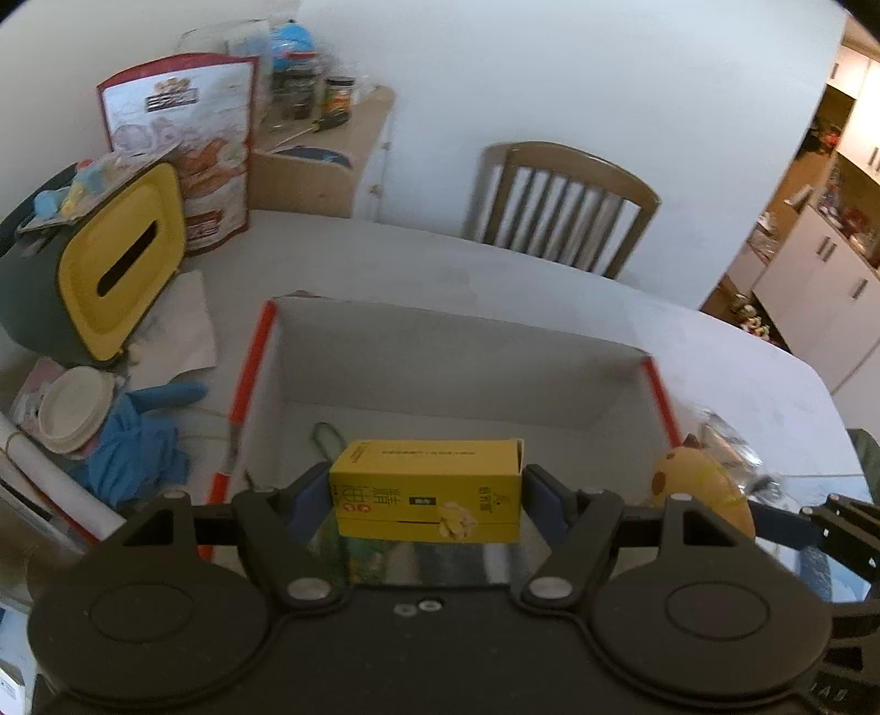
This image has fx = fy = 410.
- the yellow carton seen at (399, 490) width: 1.5 in
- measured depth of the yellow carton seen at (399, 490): 5.2 in
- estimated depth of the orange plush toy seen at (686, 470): 6.5 in
